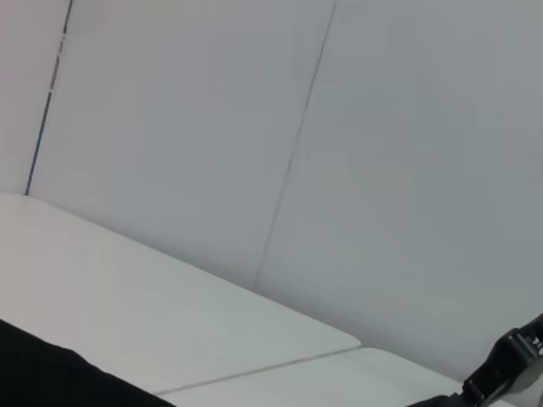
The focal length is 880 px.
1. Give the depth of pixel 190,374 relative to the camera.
Approximately 702 mm.
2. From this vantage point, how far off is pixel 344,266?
Approximately 963 mm.
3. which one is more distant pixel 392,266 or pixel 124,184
Pixel 124,184.
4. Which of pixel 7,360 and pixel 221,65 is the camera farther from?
Pixel 221,65.
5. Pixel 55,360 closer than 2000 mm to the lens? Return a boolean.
True
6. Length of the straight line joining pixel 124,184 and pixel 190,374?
Approximately 444 mm.
